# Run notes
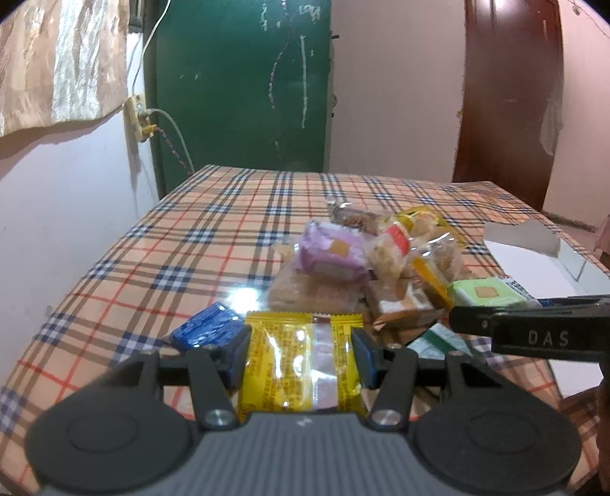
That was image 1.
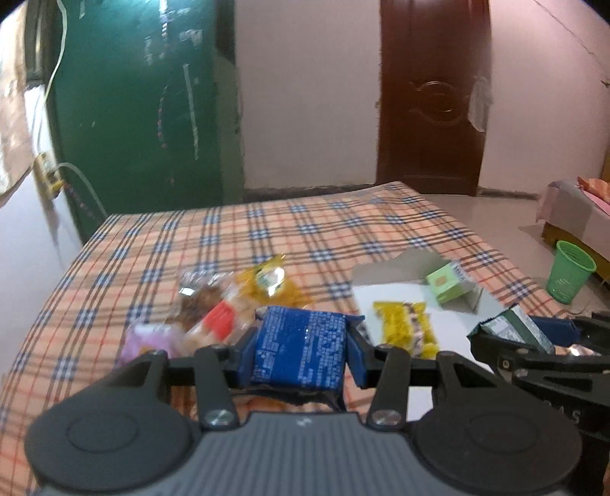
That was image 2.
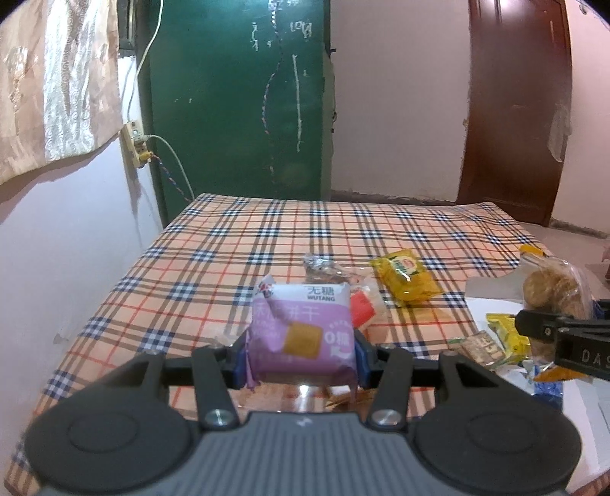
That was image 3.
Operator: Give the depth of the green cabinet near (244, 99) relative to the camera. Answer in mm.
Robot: 713
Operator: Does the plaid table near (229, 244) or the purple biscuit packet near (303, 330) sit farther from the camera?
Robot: plaid table
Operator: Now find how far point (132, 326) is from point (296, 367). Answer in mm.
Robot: 283
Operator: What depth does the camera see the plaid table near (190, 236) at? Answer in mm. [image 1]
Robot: 344
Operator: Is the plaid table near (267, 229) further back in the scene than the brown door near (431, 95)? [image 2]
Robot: no
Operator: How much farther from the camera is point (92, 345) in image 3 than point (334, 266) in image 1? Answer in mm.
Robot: 47
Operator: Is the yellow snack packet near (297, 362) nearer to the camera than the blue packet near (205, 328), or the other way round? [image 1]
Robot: yellow snack packet
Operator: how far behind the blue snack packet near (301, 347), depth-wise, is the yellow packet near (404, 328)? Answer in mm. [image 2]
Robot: 168
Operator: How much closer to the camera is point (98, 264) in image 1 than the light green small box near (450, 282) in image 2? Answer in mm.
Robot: 88
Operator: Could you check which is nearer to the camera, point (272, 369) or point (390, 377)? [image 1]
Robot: point (390, 377)
